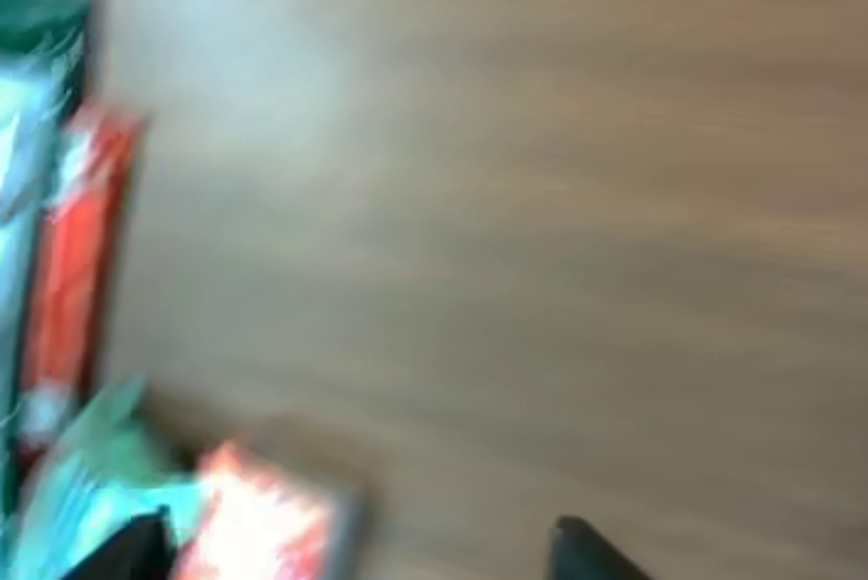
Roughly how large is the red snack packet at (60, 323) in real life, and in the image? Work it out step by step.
True span ≈ 16.1 cm
Opposite edges: (31, 464), (106, 106)
Apparent span = √((106 − 31)² + (464 − 106)²) = 366 px
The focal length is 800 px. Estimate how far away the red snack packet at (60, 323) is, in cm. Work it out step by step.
Distance from the camera = focal length × true span / apparent span = 800 × 16.1 / 366 = 35.2 cm
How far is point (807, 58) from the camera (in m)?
0.228
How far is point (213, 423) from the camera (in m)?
0.323
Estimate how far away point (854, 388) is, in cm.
22.7
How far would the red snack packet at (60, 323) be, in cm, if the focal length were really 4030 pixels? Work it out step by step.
Distance from the camera = focal length × true span / apparent span = 4030 × 16.1 / 366 = 177.3 cm
